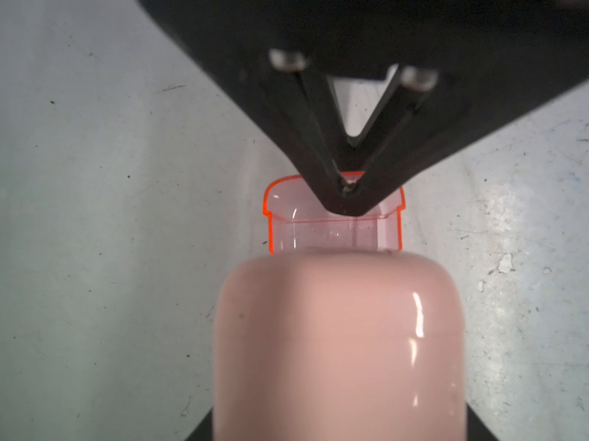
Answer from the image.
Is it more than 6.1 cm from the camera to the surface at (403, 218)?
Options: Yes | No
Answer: Yes
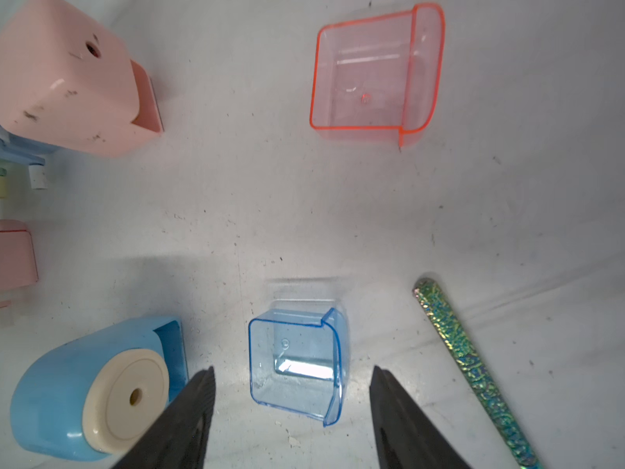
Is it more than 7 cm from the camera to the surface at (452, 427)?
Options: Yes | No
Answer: Yes
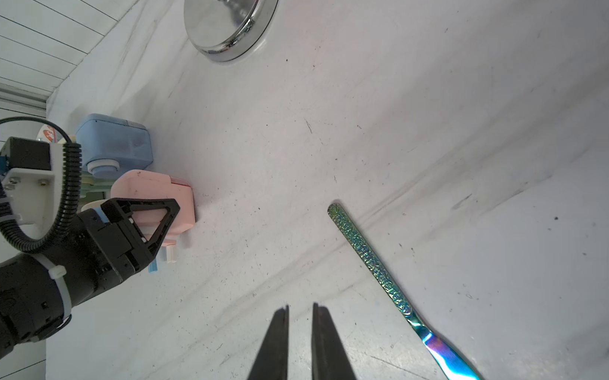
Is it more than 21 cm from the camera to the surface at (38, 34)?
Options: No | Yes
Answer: Yes
